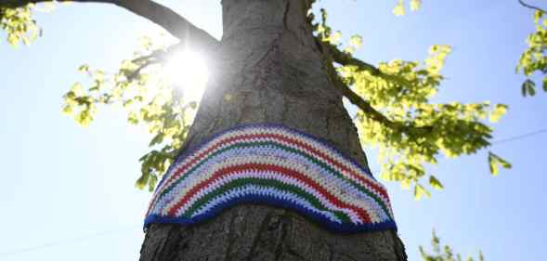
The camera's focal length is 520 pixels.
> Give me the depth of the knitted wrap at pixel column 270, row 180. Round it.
43 in
